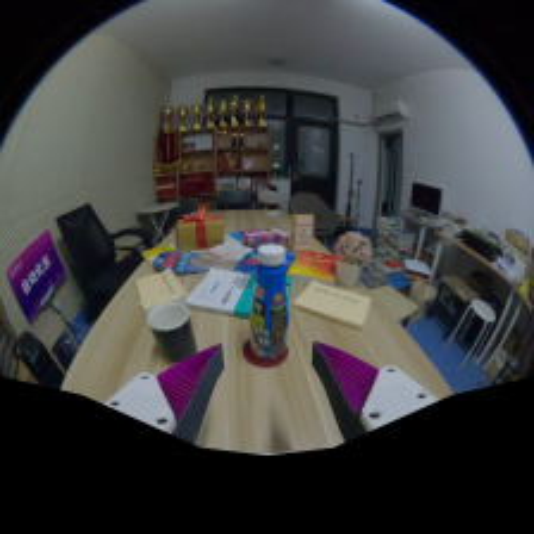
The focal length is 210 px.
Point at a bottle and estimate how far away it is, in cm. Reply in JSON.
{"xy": [270, 299], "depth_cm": 30.6}
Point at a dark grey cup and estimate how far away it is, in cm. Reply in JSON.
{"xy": [172, 330], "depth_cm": 31.3}
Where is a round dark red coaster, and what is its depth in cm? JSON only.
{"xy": [265, 363], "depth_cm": 35.7}
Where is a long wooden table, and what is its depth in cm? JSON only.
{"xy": [263, 406], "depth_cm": 28.0}
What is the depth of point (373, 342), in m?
0.401
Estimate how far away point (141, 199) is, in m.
2.503
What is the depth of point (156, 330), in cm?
30.7
